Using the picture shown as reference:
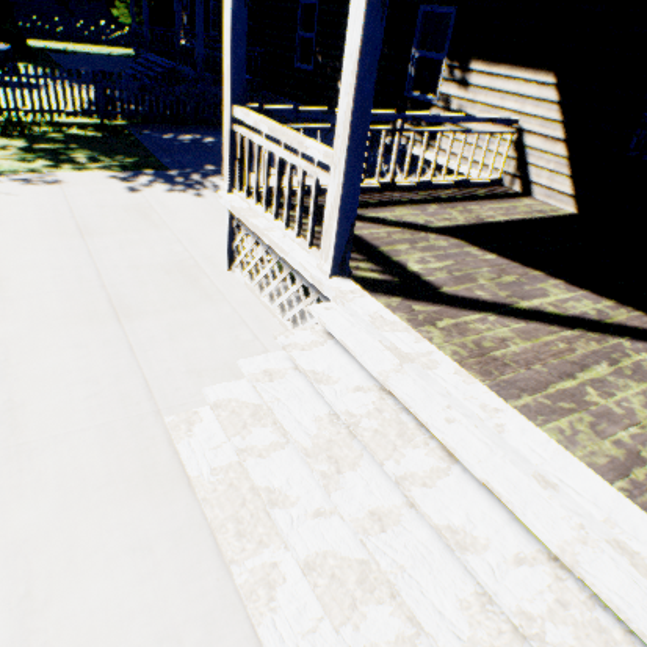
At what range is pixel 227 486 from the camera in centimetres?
346

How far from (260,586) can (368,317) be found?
2018mm

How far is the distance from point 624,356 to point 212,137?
12.8 metres

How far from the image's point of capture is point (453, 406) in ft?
10.4

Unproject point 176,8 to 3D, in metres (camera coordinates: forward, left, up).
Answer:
(18.83, 5.43, 11.62)

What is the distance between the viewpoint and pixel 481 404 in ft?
10.2

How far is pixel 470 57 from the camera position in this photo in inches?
349

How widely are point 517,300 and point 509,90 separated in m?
5.25

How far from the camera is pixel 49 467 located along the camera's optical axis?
12.0 ft

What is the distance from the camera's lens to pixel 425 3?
377 inches

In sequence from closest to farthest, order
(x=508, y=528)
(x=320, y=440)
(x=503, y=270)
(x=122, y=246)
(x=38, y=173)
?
1. (x=508, y=528)
2. (x=320, y=440)
3. (x=503, y=270)
4. (x=122, y=246)
5. (x=38, y=173)

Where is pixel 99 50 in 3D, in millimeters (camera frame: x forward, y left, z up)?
(33455, 14679, 17859)

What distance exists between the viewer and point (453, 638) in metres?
2.33

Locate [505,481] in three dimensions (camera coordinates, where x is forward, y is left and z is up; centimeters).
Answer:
(269, -99, -86)

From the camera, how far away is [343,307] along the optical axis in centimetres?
415

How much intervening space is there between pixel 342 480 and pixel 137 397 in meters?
2.22

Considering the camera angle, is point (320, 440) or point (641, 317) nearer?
point (320, 440)

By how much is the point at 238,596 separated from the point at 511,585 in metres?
1.58

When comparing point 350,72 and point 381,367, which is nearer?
point 381,367

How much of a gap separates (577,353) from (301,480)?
2.39 metres

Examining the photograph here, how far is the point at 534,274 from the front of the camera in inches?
209

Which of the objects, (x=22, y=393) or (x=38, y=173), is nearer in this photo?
(x=22, y=393)

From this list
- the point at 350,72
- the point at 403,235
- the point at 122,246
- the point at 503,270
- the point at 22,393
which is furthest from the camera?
the point at 122,246
